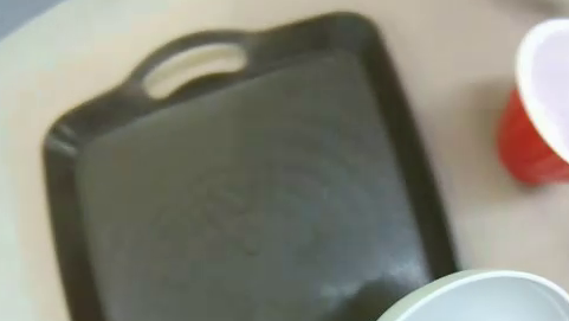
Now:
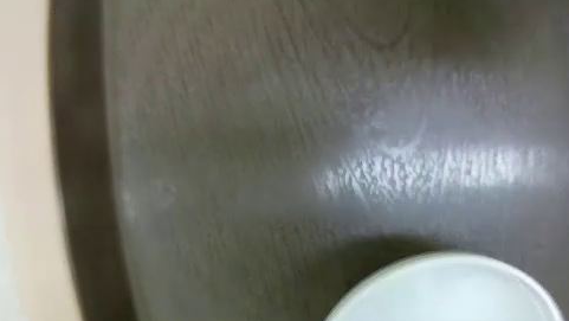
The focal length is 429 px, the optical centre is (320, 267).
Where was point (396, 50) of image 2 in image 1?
[259, 254]
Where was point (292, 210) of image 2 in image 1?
out of view
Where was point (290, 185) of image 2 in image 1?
out of view
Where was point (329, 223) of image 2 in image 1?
out of view
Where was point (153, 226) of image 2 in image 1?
out of view
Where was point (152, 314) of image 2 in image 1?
out of view
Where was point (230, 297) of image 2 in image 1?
out of view
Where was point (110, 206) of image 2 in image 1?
out of view
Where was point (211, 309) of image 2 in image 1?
out of view
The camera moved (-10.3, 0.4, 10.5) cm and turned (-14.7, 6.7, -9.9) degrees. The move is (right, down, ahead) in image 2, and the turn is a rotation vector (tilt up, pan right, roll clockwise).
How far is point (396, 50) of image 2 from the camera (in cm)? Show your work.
Same point in image 1: (259, 254)
Lens distortion: too large to triangulate
Depth ≈ 17.6 cm
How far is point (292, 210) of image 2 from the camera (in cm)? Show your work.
Same point in image 1: out of view, so can't triangulate
Depth ≈ 19.3 cm
